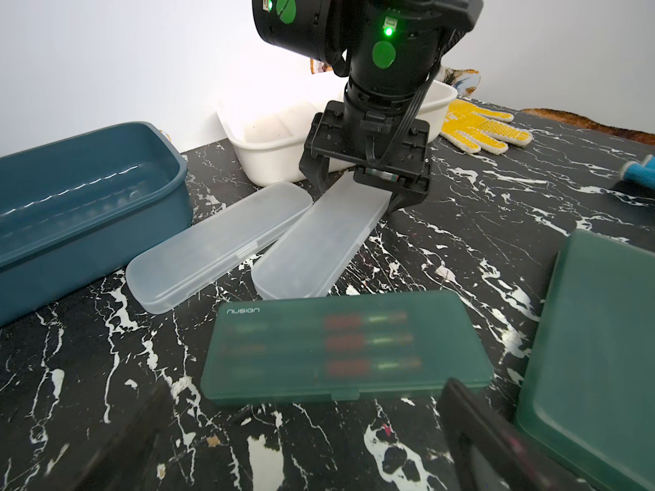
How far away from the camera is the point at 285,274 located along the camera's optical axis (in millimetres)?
274

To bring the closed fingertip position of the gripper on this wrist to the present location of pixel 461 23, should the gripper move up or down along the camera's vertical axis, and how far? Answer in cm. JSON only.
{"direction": "up", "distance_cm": 16.3}

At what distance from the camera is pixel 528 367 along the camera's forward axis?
0.203m

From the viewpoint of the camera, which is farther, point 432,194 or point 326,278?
point 432,194

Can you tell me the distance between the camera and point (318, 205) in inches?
13.12

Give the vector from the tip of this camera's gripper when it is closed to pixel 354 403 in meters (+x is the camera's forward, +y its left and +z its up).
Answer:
(0.102, -0.025, -0.056)

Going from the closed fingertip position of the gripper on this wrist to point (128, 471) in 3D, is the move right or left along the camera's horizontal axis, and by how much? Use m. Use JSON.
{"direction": "left", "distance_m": 0.047}

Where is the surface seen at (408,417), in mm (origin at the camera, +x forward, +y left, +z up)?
(192, -54, -109)

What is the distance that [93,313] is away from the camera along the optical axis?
0.828 feet

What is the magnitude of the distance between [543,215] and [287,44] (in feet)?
1.077

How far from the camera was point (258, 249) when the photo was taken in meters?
0.297

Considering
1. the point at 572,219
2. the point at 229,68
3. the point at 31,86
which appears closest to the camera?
the point at 572,219

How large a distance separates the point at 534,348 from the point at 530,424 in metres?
0.056

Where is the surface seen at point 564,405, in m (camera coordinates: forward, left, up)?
(0.174, -0.139, -0.088)

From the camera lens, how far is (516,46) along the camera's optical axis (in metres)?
0.571

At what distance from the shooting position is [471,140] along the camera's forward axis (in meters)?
0.449

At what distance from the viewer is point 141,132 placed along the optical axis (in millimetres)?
396

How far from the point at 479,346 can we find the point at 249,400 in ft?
0.538

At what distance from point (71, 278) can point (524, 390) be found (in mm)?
384

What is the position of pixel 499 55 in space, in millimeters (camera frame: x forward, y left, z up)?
(599, -362, 377)

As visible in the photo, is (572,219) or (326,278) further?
(572,219)

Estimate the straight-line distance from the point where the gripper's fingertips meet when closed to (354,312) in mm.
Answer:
131

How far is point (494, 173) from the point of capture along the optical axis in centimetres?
39.5

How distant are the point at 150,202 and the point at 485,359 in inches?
12.02

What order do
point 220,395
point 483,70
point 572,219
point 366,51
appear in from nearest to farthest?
1. point 366,51
2. point 220,395
3. point 572,219
4. point 483,70

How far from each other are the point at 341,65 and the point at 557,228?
28.9cm
